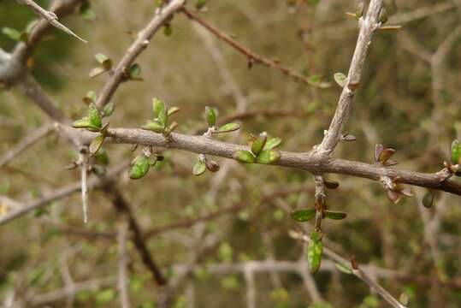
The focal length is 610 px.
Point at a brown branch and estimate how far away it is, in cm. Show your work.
Position in the image: (246, 50)
Edge pixels: (181, 9), (316, 85)
Size in pixels = √((316 - 181)² + (85 - 9)²) = 155 px
Physical size ≈ 5.0 cm
Depth = focal length · physical size / size in pixels = 610 · 5.0 / 155 = 19.7 cm
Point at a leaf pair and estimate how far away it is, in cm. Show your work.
Position in the image: (312, 215)
Edge pixels: (290, 215), (346, 215)
Size in pixels = 346 - 290 = 56 px
Physical size ≈ 1.4 cm
Depth = focal length · physical size / size in pixels = 610 · 1.4 / 56 = 15.2 cm
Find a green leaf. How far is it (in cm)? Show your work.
Position in the image: (315, 251)
Edge pixels: (313, 272), (316, 231)
Size in pixels = √((316 - 313)² + (272 - 231)²) = 41 px
Physical size ≈ 1.0 cm
Depth = focal length · physical size / size in pixels = 610 · 1.0 / 41 = 14.9 cm
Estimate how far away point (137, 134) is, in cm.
14.7
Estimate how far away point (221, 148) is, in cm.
14.4
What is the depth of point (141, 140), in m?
0.147
